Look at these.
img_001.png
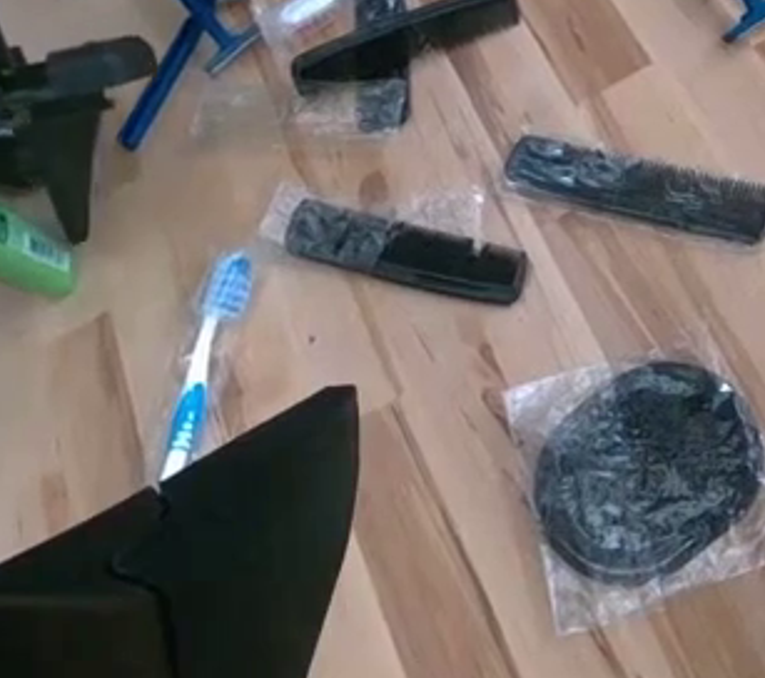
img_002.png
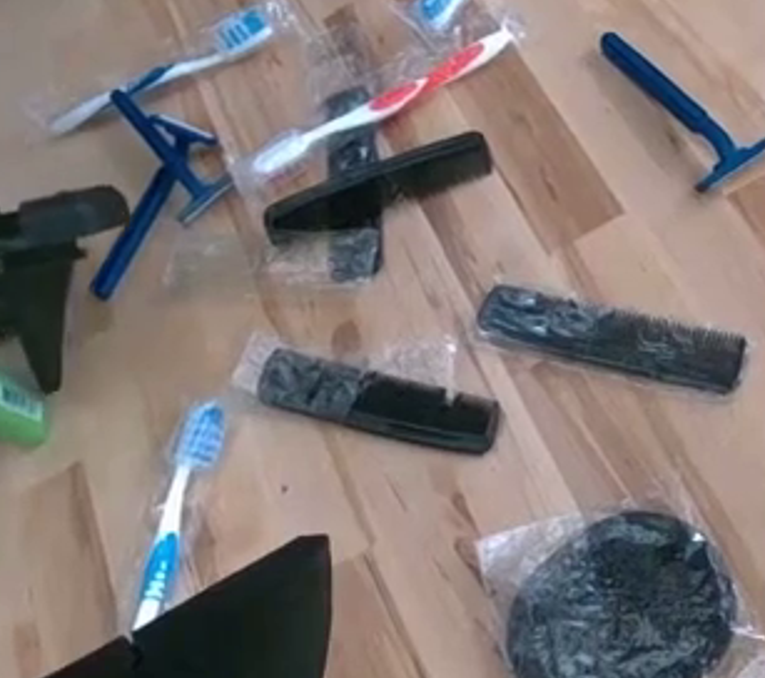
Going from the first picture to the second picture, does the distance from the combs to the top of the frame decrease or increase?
Increase
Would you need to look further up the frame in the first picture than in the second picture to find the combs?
Yes
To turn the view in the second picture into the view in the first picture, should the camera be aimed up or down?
Down
